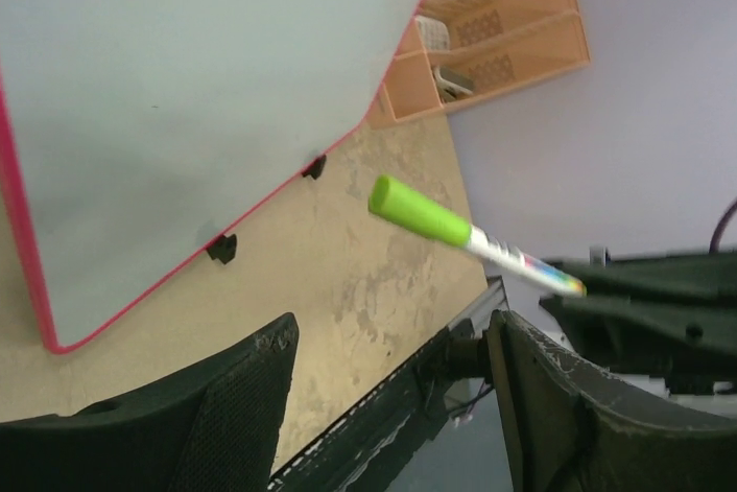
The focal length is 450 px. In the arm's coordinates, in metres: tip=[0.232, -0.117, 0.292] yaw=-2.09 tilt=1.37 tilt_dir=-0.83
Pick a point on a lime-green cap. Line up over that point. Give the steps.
Lime-green cap: pixel (401, 205)
Where the gripper would land: (50, 367)
Offset right in the picture ≈ -0.022 m (measured parallel to the ground, though from here the point appears right of the landing spot)
Offset up in the picture ≈ 0.029 m
Picture right, in the arm's axes = (cos(yaw), sin(yaw)) = (cos(-2.09), sin(-2.09)) = (-0.496, -0.868)
Picture up, in the arm's axes = (-sin(yaw), cos(yaw)) = (0.868, -0.496)
Move = offset right × picture right + offset up × picture up = -0.022 × (-0.496, -0.868) + 0.029 × (0.868, -0.496) = (0.036, 0.005) m
Goal = tip + move = (0.232, -0.117) + (0.036, 0.005) = (0.268, -0.112) m
Distance to move = √(0.036² + 0.005²) = 0.036 m
Already lined up (within 0.02 m)? 0.036 ≥ 0.02, so no
